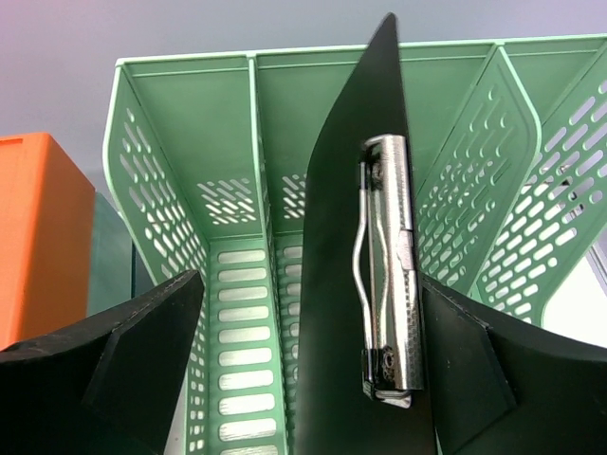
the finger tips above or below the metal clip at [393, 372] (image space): above
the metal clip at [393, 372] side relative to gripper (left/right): right
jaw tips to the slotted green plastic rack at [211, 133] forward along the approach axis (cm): 15.8
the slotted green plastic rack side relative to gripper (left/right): left
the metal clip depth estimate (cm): 11.4
